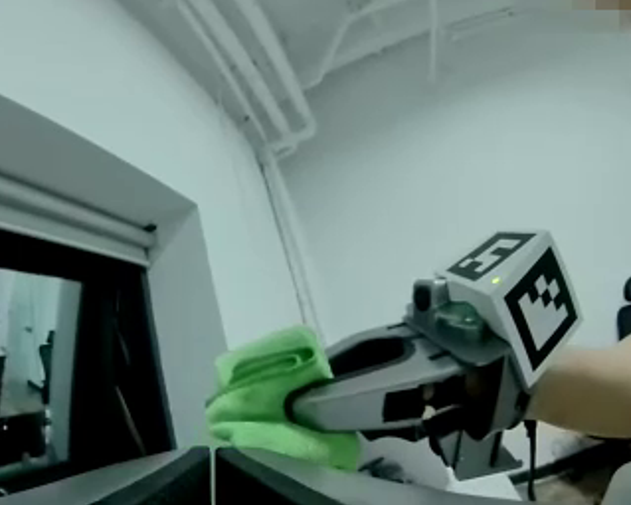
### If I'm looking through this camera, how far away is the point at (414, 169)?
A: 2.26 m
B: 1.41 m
A

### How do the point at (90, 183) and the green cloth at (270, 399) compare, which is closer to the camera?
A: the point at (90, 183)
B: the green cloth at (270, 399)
B

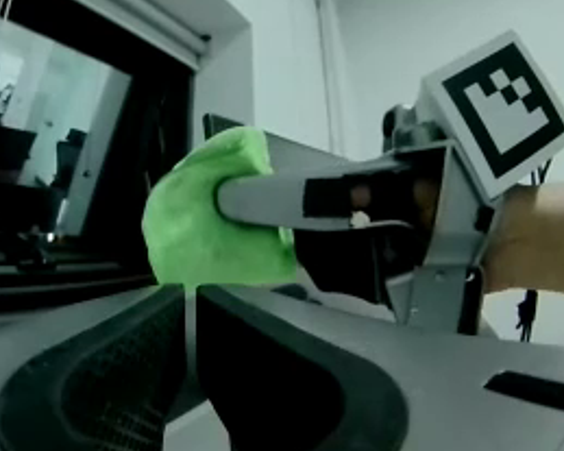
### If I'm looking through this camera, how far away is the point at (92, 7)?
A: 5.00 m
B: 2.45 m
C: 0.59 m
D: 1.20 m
C

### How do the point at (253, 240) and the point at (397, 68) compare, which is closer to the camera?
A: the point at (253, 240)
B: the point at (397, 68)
A

